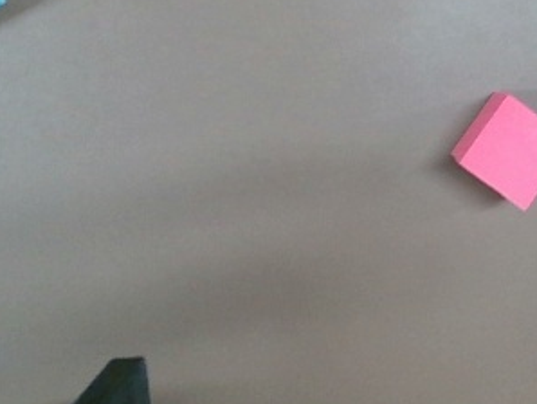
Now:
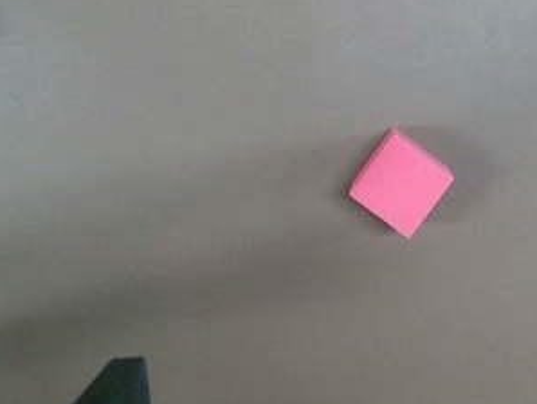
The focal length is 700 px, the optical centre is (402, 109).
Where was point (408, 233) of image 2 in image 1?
[523, 205]
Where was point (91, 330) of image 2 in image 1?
[163, 322]
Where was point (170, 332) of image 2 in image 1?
[251, 322]
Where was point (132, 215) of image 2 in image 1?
[208, 194]
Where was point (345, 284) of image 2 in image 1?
[442, 264]
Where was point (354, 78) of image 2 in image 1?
[450, 39]
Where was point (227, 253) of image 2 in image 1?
[314, 233]
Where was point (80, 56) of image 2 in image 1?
[150, 20]
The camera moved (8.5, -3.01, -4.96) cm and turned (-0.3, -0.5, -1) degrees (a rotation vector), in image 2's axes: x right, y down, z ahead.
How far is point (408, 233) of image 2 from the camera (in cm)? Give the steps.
Match in image 1: (523, 205)
Lens distortion: small
Corrected for the turn = (523, 205) rotated by (0.3, 0.5, 1) degrees = (528, 204)
Parallax in x = 528 - 408 = 120 px
Pixels from centre = 528 - 402 = 126 px
Depth = (focal length · move right - pixels from centre · move ahead) / parallax = (700 · 8.5 - 126 · (-4.96)) / 120 = (5950 - (-624.96)) / 120 = 6574.96 / 120 = 54.8 cm
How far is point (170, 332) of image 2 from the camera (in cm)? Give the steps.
Match in image 1: (251, 322)
Lens distortion: small
Corrected for the turn = (251, 322) rotated by (0.3, 0.5, 1) degrees = (254, 315)
Parallax in x = 254 - 170 = 84 px
Pixels from centre = 254 - 402 = -148 px
Depth = (focal length · move right - pixels from centre · move ahead) / parallax = (700 · 8.5 - (-148) · (-4.96)) / 84 = (5950 - 734.08) / 84 = 5215.92 / 84 = 62.1 cm
